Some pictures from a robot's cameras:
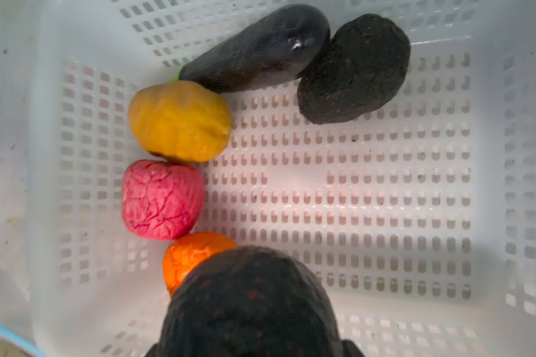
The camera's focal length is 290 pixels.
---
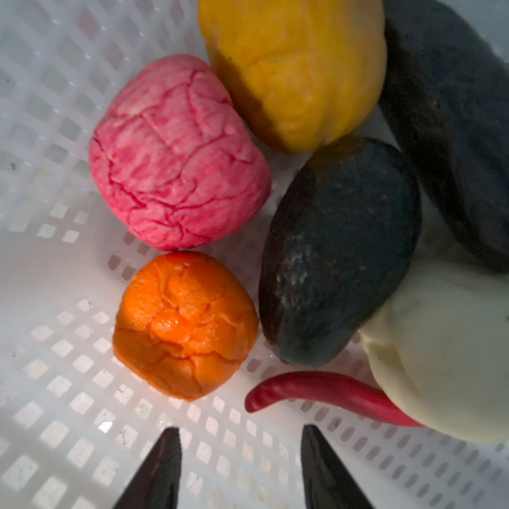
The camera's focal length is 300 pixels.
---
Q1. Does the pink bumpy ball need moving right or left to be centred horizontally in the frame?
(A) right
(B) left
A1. A

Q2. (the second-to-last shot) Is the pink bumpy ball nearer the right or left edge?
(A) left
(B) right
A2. A

